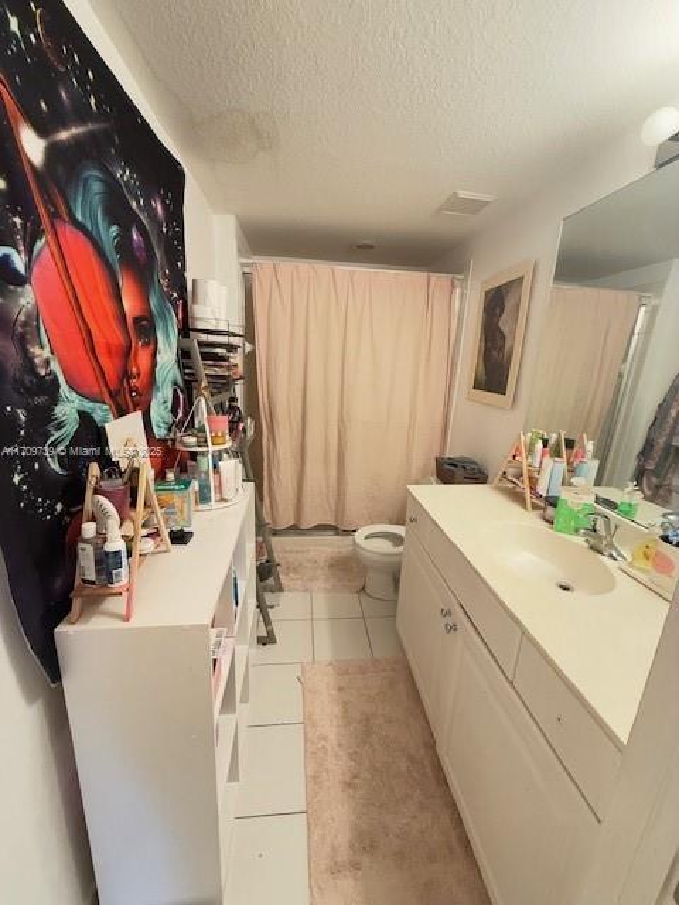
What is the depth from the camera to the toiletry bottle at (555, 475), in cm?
138.9
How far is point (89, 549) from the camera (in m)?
0.65
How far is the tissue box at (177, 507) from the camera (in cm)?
96.8
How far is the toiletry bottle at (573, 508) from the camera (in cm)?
124.2
